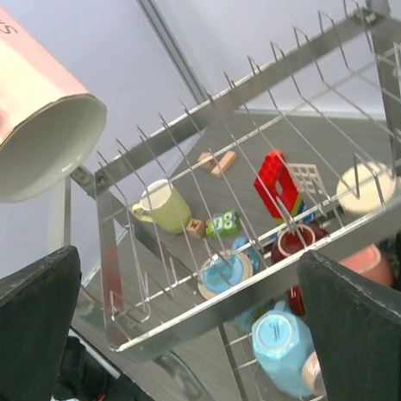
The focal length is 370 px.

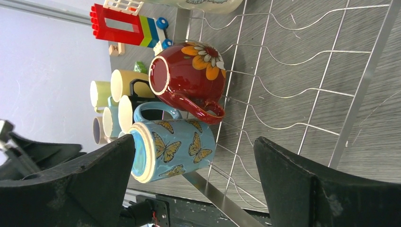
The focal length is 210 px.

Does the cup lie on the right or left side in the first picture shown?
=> Left.
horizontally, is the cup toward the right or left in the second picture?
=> Left.
